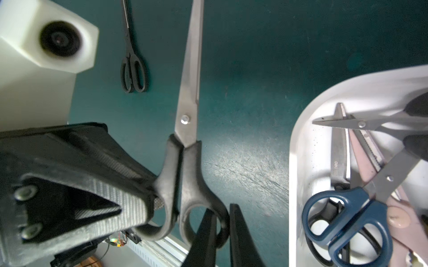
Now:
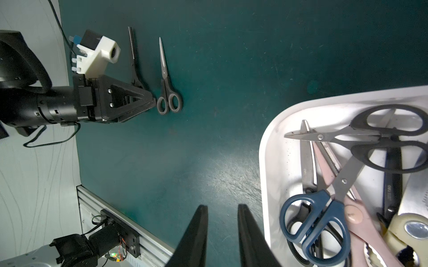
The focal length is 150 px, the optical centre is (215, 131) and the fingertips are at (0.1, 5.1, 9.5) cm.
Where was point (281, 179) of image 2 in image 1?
[304, 172]
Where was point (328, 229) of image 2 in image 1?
[361, 231]
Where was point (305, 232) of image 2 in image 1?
[335, 234]
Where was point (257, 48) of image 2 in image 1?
[284, 10]
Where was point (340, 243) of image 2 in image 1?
[376, 248]
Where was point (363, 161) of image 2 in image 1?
[422, 156]
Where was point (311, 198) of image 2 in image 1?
[345, 196]
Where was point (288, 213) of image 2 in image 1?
[310, 210]
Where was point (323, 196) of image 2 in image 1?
[360, 195]
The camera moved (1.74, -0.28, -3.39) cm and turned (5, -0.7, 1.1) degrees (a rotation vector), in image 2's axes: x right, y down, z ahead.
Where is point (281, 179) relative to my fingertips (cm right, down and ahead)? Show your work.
Same point in image 1: (304, 172)
Lens distortion: small
With the camera's turn undone = (304, 172) rotated by (-5, 0.7, -1.1) degrees = (310, 185)
Shift in x = 310 − 281 = 29 px
Pixels from centre = 310 − 215 = 95 px
Depth = (focal length × move right − pixels from centre × move ahead) / shift = (150 × 1.74 − 95 × (-3.39)) / 29 = (261 − (-322.05)) / 29 = 583.05 / 29 = 20.1 cm
Right of the camera ≈ 8.7 cm
Down from the camera ≈ 6.0 cm
Offset = (right, down, depth) − fingertips = (8.7, 6.0, 20.1) − (0.1, 5.1, 9.5) = (8.6, 0.9, 10.6) cm
Between the fingers? no
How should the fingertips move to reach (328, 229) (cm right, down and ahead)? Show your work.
Same point in image 1: (361, 231)
Lens distortion: small
With the camera's turn undone = (361, 231) rotated by (-5, 0.7, -1.1) degrees = (377, 249)
Shift in x = 377 − 328 = 49 px
Pixels from centre = 377 − 215 = 162 px
Depth = (focal length × move right − pixels from centre × move ahead) / shift = (150 × 1.74 − 162 × (-3.39)) / 49 = (261 − (-549.18)) / 49 = 810.18 / 49 = 16.5 cm
Right of the camera ≈ 12.3 cm
Down from the camera ≈ 10.0 cm
Offset = (right, down, depth) − fingertips = (12.3, 10.0, 16.5) − (0.1, 5.1, 9.5) = (12.2, 4.9, 7.0) cm
Between the fingers? no
